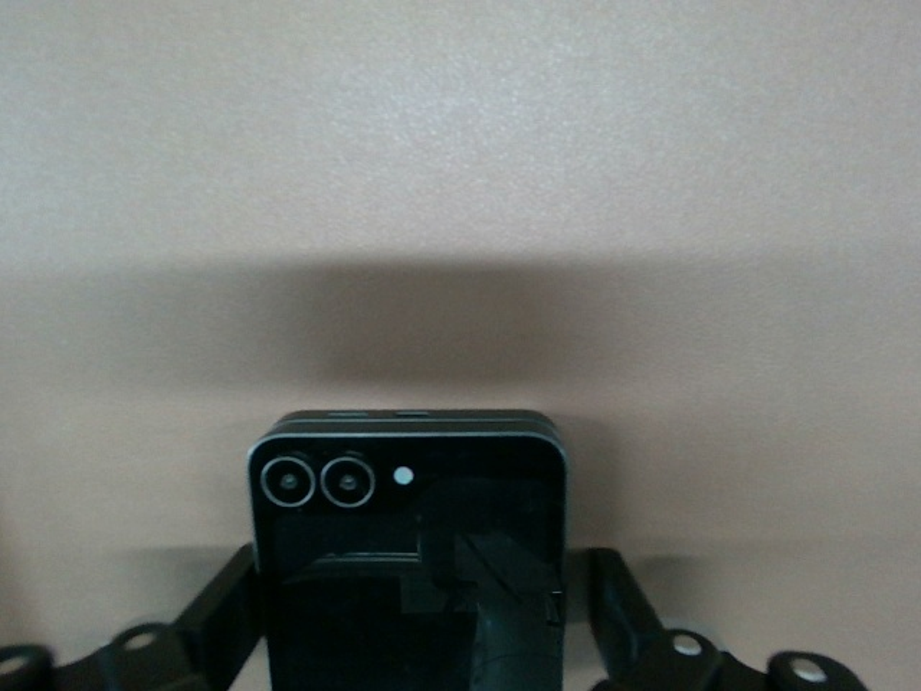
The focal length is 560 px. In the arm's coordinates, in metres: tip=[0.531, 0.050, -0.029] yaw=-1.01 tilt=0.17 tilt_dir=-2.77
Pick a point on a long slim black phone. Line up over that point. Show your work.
Long slim black phone: at (410, 526)
Spot straight below the gripper: (430, 562)
Offset right in the picture: about 0.001 m
Offset up in the picture: about 0.034 m
Picture right, in the arm's axes = (cos(yaw), sin(yaw)) = (cos(-1.01), sin(-1.01)) = (0.532, -0.847)
Picture up, in the arm's axes = (-sin(yaw), cos(yaw)) = (0.847, 0.532)
Move = offset right * picture right + offset up * picture up = 0.001 * (0.532, -0.847) + 0.034 * (0.847, 0.532) = (0.029, 0.017) m
Goal = tip + move = (0.531, 0.050) + (0.029, 0.017) = (0.560, 0.067) m
Distance to move = sqrt(0.029^2 + 0.017^2) = 0.034 m
Lined up to begin with (within 0.02 m)? 0.034 >= 0.02, so no
